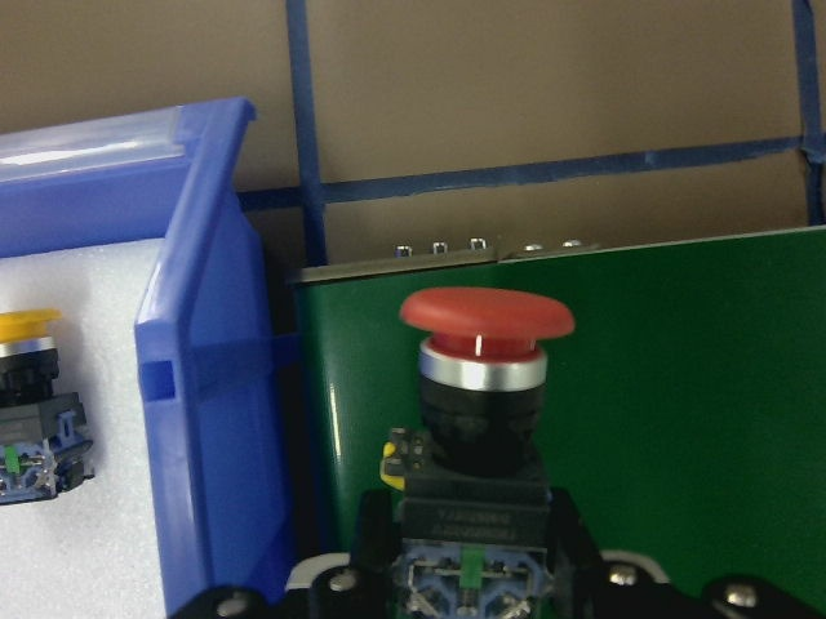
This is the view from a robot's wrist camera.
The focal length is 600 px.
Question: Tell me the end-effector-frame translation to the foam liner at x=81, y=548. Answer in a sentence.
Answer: For the tool tip to get to the foam liner at x=81, y=548, move it 16.5 cm left, 6.2 cm down and 10.3 cm forward.

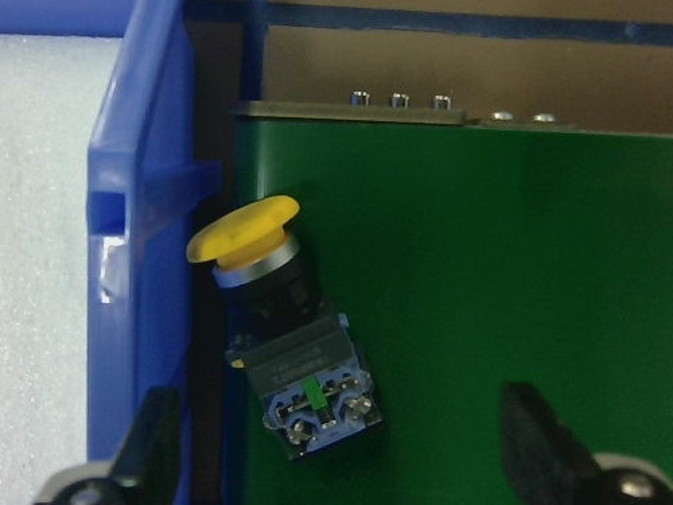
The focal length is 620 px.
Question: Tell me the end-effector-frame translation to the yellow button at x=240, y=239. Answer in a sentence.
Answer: For the tool tip to get to the yellow button at x=240, y=239, move it 2.8 cm left, 3.4 cm up and 4.9 cm forward.

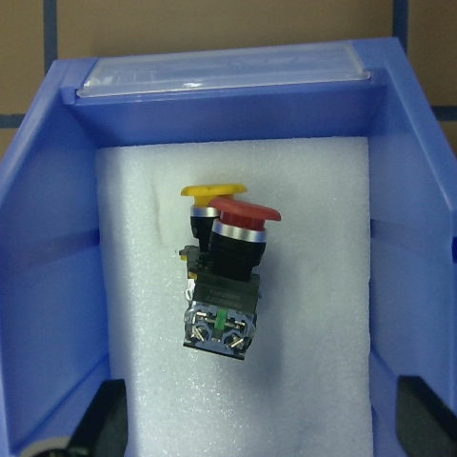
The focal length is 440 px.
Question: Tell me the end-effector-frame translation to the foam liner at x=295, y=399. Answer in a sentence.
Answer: For the tool tip to get to the foam liner at x=295, y=399, move it 3.3 cm right, 6.4 cm down and 11.6 cm forward.

